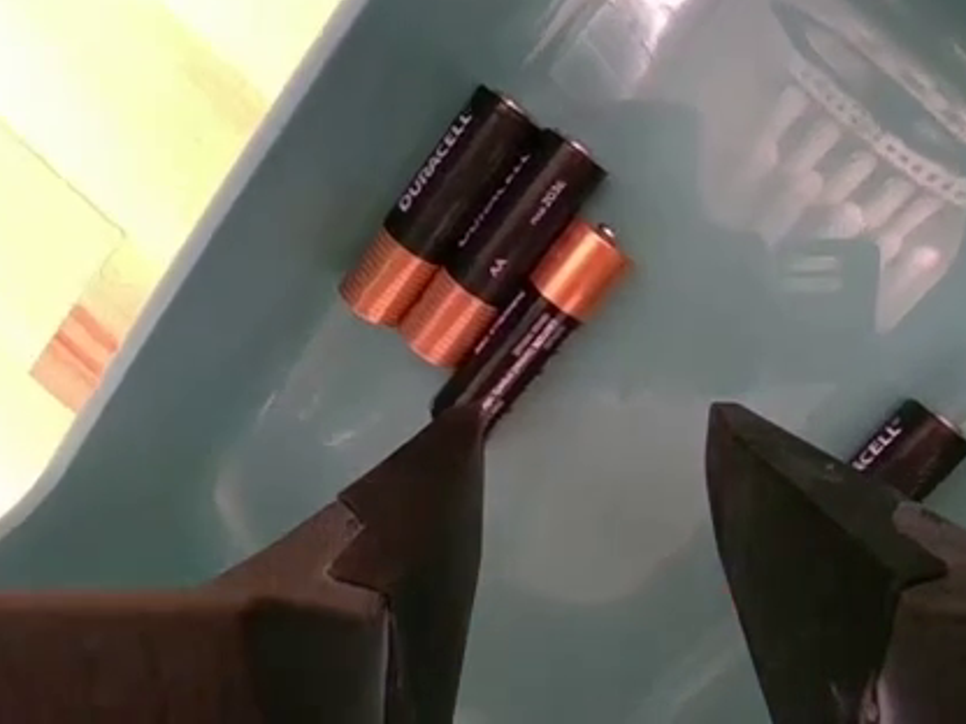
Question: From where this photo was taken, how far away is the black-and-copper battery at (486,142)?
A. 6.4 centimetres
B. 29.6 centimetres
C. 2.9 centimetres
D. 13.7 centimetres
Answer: D

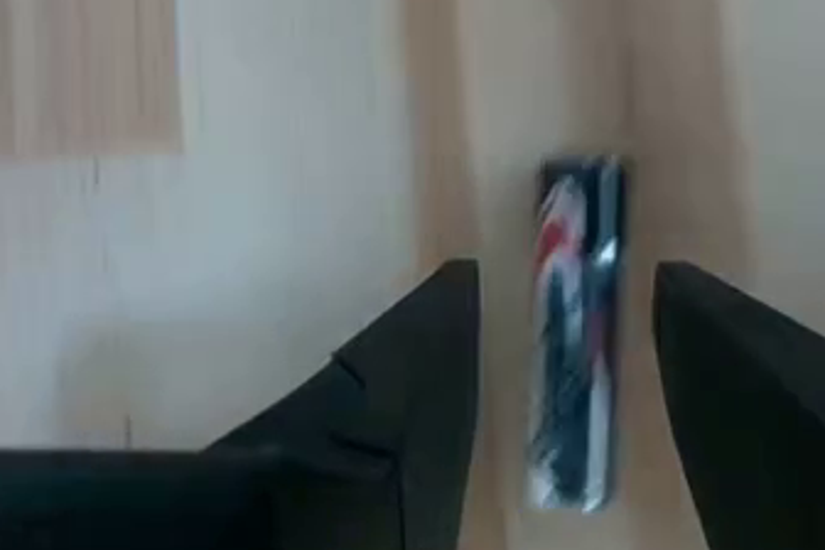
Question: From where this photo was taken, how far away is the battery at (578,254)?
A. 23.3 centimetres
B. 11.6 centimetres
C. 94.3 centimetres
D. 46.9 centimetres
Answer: B

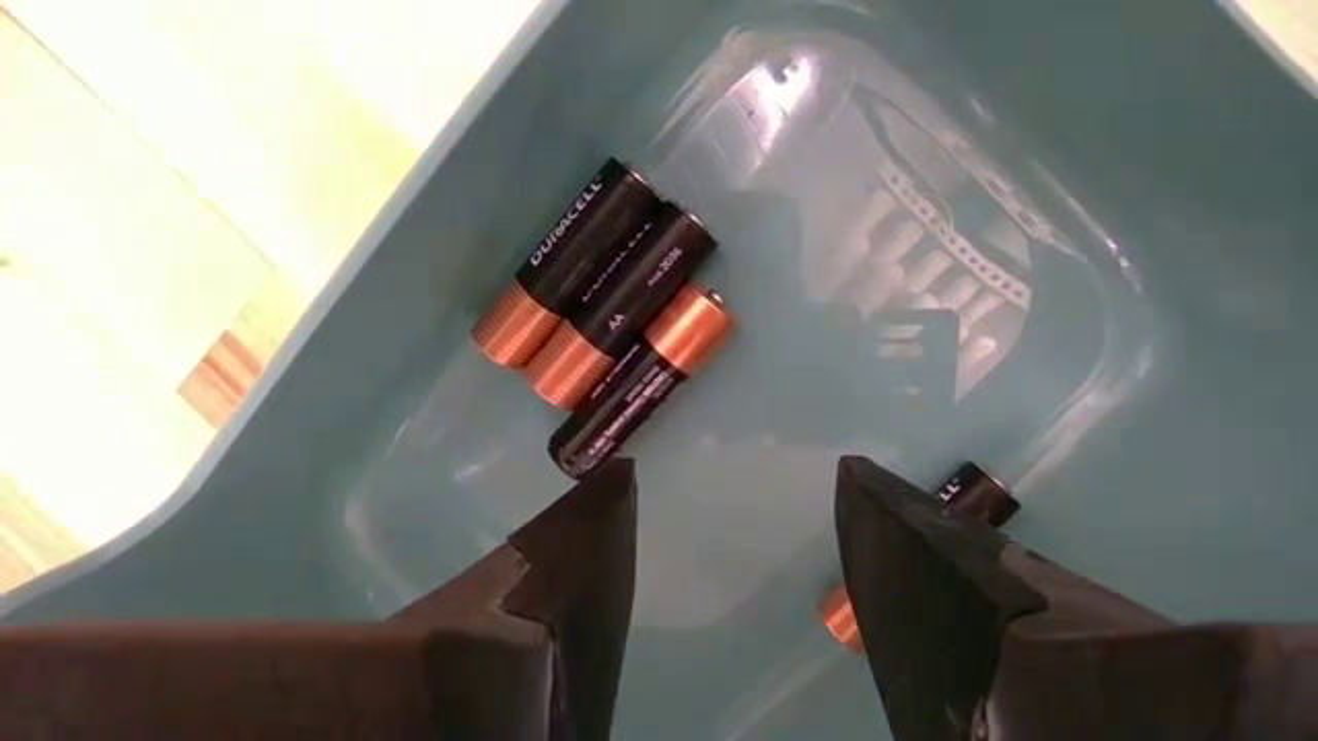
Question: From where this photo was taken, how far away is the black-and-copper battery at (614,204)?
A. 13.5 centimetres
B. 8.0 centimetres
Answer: A

